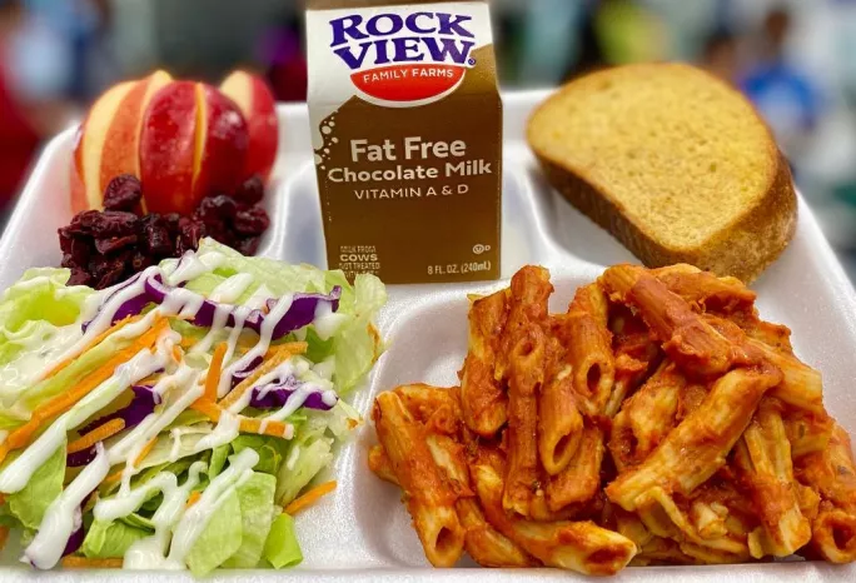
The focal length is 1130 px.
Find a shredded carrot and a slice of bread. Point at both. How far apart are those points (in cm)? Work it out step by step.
Shredded carrot: at (244, 420), depth ~ 32.0 cm
Slice of bread: at (670, 167), depth ~ 42.1 cm
Offset across the image ~ 16.4 cm
Depth offset = 42.1 - 32.0 = 10.1 cm
Total distance = sqrt(offset across the image**2 + depth offset**2) = sqrt(16.4**2 + 10.1**2) = 19.3 cm
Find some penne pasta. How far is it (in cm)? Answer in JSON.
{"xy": [524, 383], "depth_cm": 31.7}
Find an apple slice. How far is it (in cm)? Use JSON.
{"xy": [110, 139], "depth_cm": 40.1}
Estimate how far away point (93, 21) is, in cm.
43.4
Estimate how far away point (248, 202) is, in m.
0.414
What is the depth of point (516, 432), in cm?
31.4
